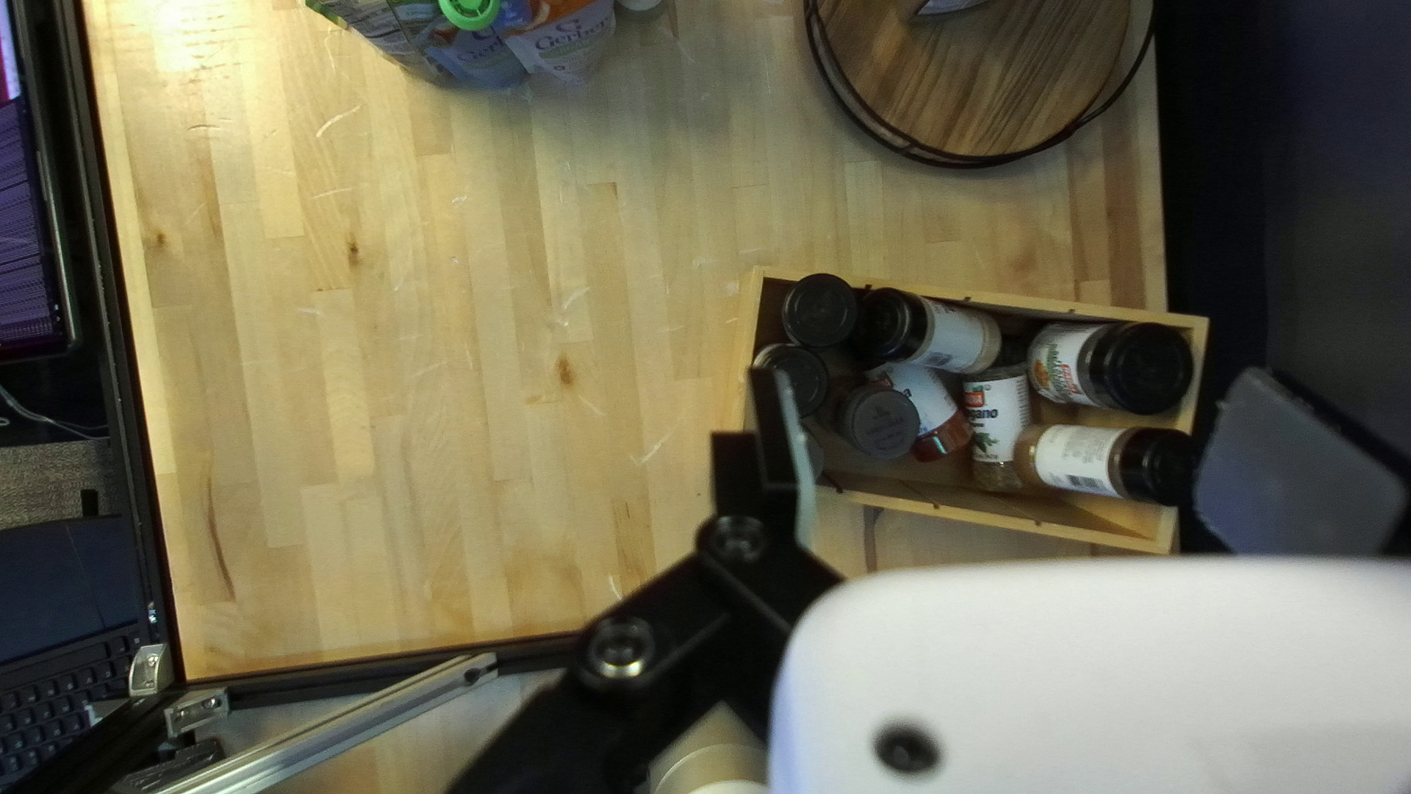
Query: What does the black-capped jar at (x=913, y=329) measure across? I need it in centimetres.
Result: Somewhere near 4.2 cm.
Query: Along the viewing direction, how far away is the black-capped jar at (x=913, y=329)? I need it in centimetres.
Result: Somewhere near 46.6 cm.
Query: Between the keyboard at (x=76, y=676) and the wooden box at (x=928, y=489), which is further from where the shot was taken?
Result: The keyboard is further.
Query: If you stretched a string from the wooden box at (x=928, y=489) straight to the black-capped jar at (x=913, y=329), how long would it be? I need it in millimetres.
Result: Approximately 143 mm.
